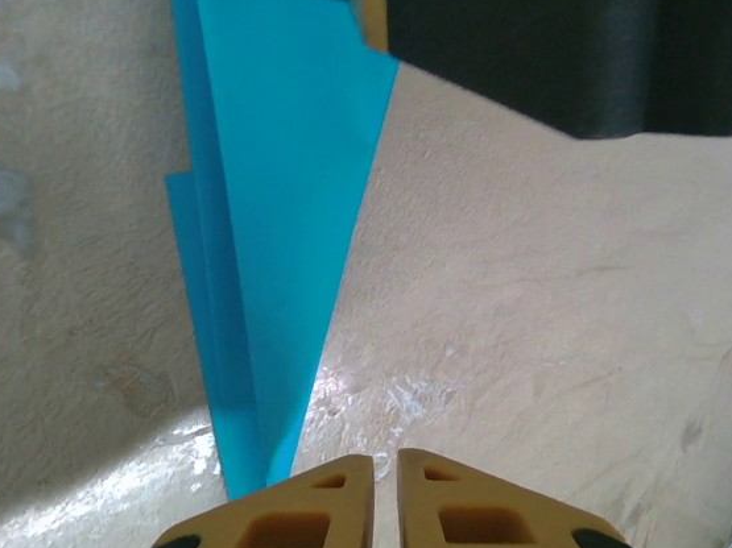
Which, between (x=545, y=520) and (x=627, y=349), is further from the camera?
(x=627, y=349)

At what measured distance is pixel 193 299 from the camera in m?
0.10

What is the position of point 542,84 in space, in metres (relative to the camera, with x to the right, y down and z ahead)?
(0.021, -0.023, 0.062)

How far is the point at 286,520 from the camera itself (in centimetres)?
7.1

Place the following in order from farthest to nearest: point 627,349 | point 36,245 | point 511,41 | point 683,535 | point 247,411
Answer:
point 683,535 > point 627,349 > point 247,411 > point 36,245 > point 511,41

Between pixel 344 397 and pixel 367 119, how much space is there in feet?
0.22

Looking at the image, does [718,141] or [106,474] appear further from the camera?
[718,141]

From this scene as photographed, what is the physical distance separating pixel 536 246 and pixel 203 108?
0.11m

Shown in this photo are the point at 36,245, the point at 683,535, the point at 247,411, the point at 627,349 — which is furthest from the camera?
the point at 683,535

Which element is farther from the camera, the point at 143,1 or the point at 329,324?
the point at 329,324

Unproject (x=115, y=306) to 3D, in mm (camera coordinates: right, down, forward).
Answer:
(-46, 6, 96)

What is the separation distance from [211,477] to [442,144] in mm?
98

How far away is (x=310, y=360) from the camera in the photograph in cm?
12.0

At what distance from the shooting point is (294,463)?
4.87 inches

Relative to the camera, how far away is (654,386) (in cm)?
22.7

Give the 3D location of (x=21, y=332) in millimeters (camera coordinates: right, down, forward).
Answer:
(-59, 10, 88)

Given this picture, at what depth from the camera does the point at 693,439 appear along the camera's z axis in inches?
10.34

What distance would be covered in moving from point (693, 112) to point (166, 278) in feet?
0.29

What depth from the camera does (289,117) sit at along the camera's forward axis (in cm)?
10.7

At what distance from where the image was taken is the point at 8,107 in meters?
0.08

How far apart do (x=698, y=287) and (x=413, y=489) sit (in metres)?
0.22

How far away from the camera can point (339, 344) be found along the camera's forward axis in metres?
0.13

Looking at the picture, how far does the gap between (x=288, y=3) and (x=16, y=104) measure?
5.2 cm
